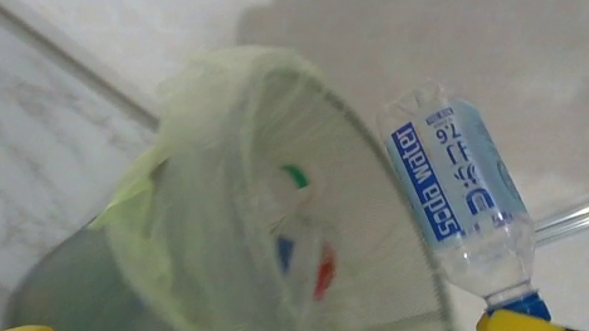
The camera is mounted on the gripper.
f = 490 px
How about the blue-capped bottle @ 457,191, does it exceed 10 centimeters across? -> No
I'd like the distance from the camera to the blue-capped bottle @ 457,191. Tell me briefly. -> The z-distance from the camera to the blue-capped bottle @ 457,191 is 28.9 centimeters.
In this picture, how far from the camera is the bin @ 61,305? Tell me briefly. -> The estimated depth of the bin @ 61,305 from the camera is 34.3 centimeters.
